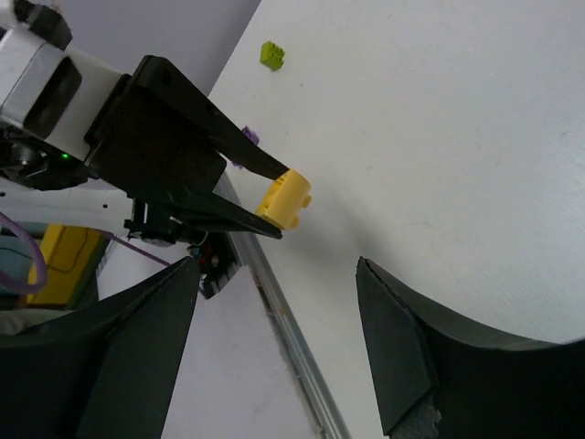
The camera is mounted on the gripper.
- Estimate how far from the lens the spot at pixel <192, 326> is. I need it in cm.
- 64.8 cm
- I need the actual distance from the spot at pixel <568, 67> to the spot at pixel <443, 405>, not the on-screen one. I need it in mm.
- 344 mm
